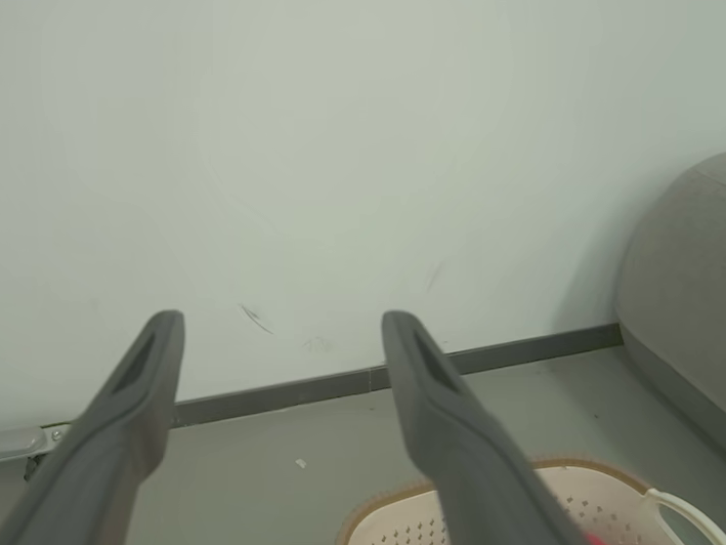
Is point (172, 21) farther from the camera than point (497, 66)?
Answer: no
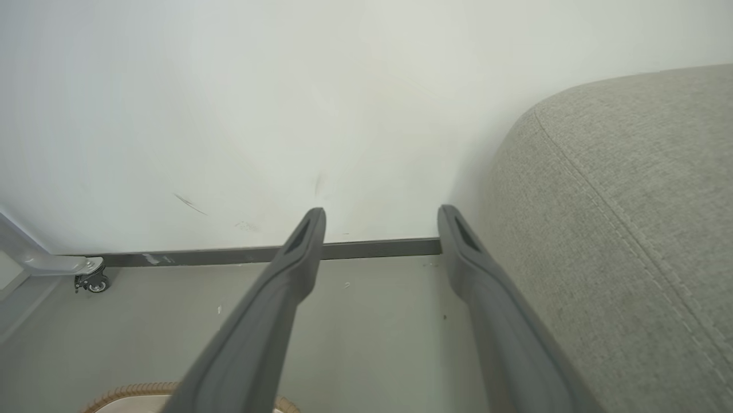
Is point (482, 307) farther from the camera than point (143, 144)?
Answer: no
